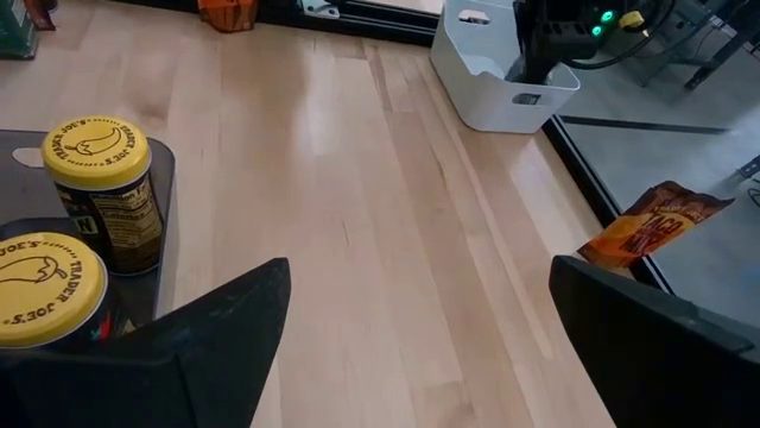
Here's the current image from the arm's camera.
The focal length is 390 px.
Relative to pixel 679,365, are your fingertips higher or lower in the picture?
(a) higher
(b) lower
(a)

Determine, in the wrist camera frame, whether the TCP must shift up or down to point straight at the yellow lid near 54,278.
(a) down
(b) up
(a)

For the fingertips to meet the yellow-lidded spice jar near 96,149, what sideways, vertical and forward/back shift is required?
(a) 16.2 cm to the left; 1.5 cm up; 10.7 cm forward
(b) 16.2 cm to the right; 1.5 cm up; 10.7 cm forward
(a)

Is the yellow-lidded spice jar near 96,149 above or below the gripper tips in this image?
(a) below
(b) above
(b)

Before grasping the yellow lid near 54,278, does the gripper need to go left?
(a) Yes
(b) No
(a)

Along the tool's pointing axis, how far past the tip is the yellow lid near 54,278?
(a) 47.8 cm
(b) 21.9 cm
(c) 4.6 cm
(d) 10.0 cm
(c)

